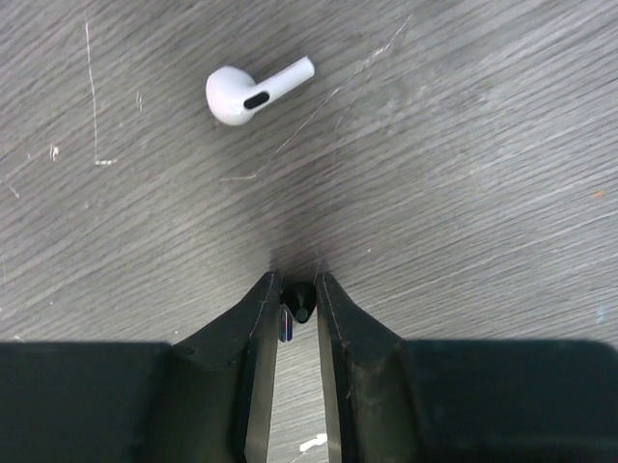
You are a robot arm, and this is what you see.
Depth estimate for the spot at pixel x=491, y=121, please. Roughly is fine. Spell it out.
Twelve centimetres
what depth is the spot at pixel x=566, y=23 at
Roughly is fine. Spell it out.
Ten centimetres
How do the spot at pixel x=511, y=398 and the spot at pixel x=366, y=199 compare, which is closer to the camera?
The spot at pixel x=511, y=398
